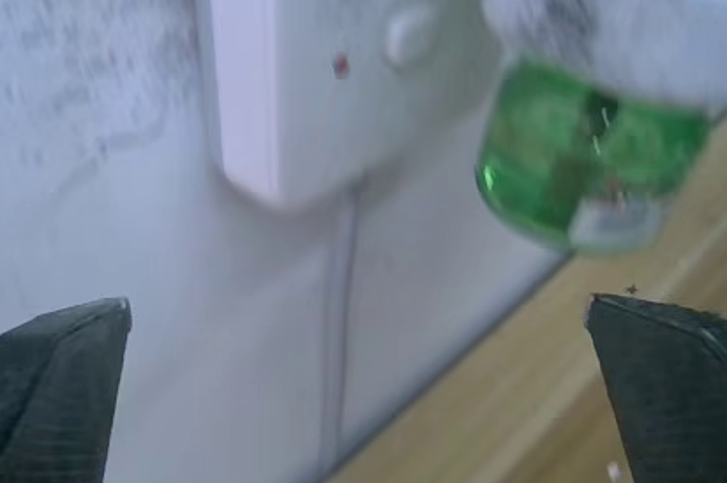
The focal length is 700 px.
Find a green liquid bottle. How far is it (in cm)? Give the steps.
Position in the image: (583, 166)
Edge pixels: (486, 135), (675, 193)
Size in pixels = √((675 − 486)² + (193 − 135)²) = 198 px
Real size ≈ 4.1 cm
Depth = focal length × real size ÷ size in pixels = 700 × 4.1 ÷ 198 = 14.5 cm
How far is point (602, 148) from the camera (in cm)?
13.7
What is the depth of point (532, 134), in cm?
14.3
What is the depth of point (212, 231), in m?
0.186
